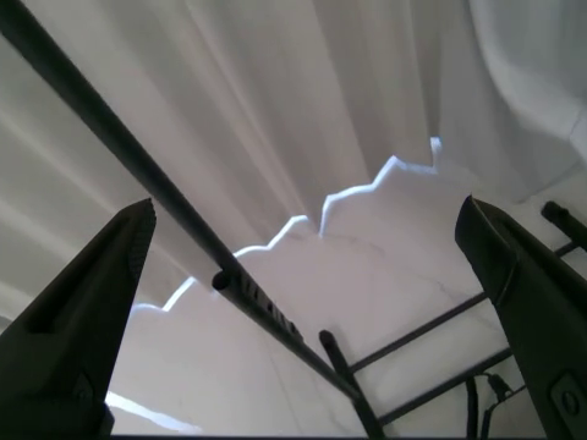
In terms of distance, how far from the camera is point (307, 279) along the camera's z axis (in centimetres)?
123.3

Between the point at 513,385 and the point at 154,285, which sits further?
the point at 154,285

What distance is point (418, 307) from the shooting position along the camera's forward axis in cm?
107.7

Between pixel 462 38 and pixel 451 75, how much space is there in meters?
0.117

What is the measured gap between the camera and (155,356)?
125.0 centimetres

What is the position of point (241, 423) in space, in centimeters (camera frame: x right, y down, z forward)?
(-14.0, 54.9, 105.3)

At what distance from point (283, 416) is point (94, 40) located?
983 mm

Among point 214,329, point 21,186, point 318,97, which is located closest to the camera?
point 21,186

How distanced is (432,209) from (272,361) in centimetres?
65.6

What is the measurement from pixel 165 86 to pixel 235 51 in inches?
6.85

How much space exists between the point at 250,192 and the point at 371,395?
0.646m

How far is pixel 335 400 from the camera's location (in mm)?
1016

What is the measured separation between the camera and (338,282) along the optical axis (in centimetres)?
119.5

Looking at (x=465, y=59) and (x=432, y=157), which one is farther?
(x=432, y=157)

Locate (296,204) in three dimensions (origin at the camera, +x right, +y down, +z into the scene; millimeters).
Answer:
(8, -49, 1285)

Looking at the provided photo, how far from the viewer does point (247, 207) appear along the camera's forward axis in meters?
1.222

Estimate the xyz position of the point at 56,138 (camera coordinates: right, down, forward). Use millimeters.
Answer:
(-526, -181, 850)

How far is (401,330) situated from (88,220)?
2.894 feet

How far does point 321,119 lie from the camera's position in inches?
43.31

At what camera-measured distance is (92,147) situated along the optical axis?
0.894 metres

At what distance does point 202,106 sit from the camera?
0.944 m

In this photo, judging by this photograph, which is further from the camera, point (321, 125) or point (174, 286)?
point (174, 286)

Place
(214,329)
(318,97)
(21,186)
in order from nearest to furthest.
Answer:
1. (21,186)
2. (318,97)
3. (214,329)
